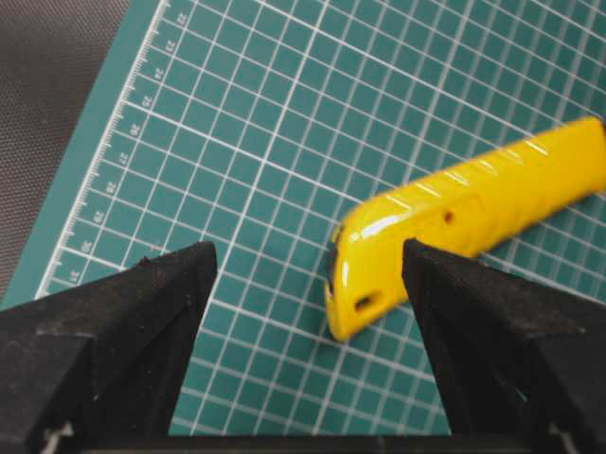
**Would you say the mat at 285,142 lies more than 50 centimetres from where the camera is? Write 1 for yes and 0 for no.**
0

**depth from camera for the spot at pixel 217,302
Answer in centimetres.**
About 22.0 centimetres.

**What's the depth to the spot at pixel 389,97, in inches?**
I'd estimate 9.2 inches.

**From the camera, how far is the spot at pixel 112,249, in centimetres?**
Somewhere near 21.1 centimetres.

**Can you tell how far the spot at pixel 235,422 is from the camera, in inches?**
It's roughly 8.8 inches from the lens.

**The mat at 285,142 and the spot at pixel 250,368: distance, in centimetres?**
They're about 8.3 centimetres apart.

